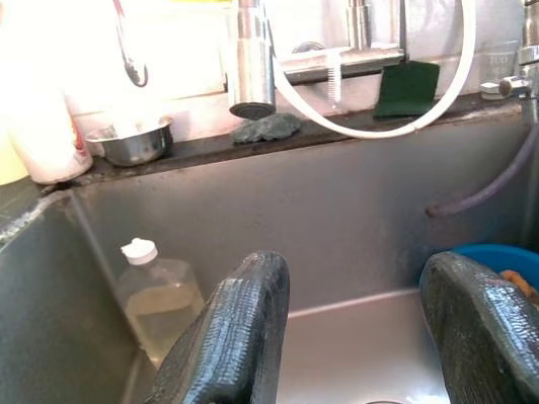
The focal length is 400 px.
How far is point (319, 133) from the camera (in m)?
0.421
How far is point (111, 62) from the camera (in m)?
0.413
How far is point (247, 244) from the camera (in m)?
0.460
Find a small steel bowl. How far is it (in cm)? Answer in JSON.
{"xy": [136, 149], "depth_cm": 39.4}
